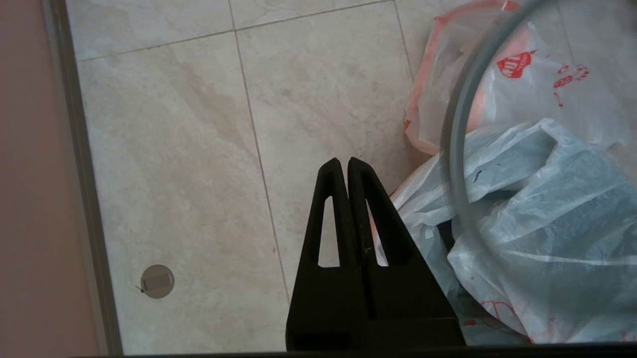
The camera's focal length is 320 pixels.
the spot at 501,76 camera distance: 12.3 in
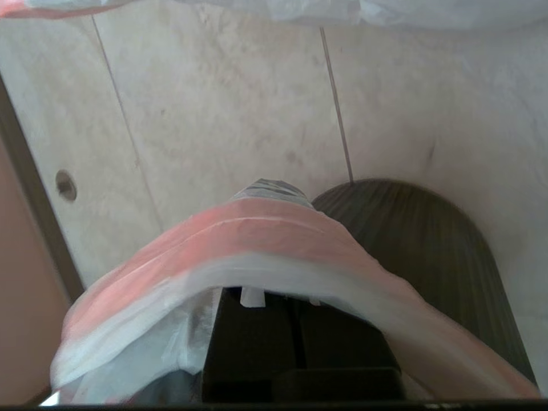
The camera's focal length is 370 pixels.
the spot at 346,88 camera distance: 13.1 in
